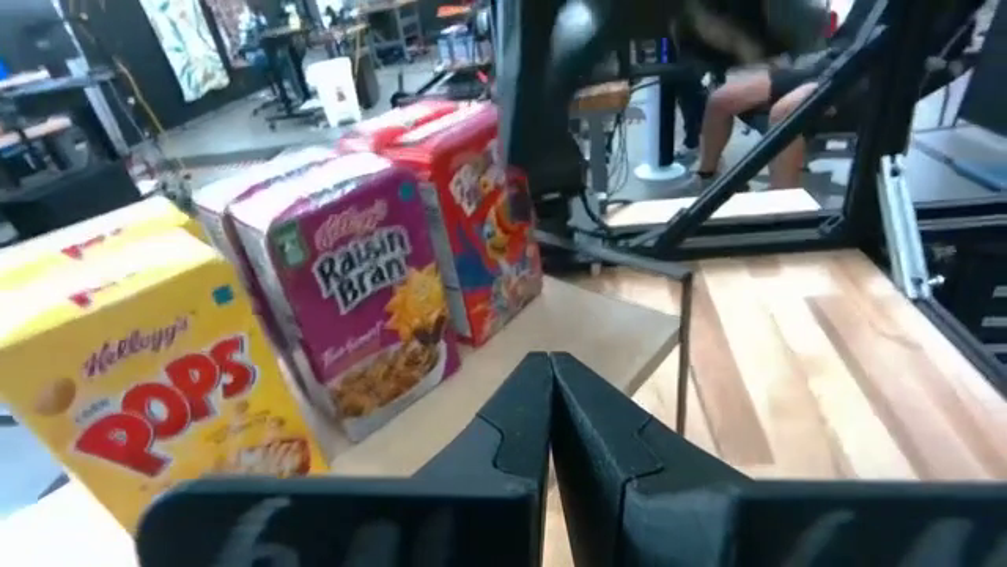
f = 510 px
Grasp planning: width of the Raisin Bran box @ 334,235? About 3.0 inches across.
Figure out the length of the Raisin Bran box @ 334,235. Estimated 5.0 inches.
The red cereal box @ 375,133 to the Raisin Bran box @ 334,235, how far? The distance is about 3.6 inches.
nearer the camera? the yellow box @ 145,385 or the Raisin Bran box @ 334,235 Going with the yellow box.
